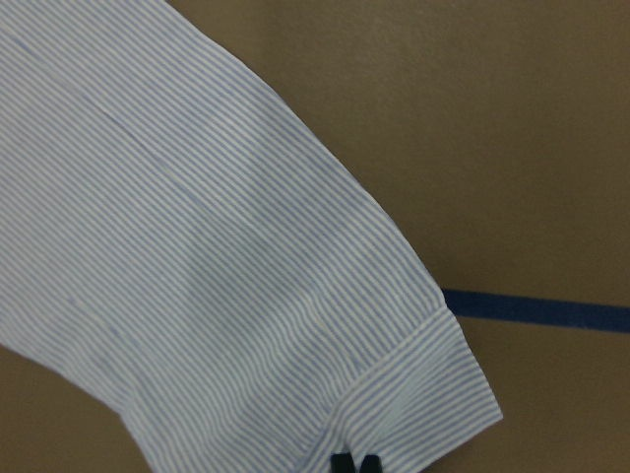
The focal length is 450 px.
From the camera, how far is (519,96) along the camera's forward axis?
0.548 feet

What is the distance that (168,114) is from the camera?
0.575 feet

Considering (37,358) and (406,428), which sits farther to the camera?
(37,358)

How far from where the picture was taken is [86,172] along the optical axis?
176 millimetres

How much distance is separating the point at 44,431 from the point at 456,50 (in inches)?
8.51

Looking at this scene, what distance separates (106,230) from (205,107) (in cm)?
6.1

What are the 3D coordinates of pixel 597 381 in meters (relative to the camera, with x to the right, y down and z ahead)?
(0.103, 0.054, 0.167)

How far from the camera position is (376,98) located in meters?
0.170

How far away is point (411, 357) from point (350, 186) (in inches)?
2.55

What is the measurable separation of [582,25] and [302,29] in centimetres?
10.2

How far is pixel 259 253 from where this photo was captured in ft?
0.569

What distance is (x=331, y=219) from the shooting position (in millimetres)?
170

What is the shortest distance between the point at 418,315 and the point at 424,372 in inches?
0.76

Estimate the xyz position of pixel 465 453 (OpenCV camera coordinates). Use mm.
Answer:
(56, 82, 170)

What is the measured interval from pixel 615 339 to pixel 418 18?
139 millimetres

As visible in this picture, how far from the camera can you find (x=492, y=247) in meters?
0.169

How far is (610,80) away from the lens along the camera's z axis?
16.5 cm

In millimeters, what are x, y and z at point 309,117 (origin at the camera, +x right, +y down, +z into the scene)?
(-3, -44, 172)

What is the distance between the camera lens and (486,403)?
159 mm
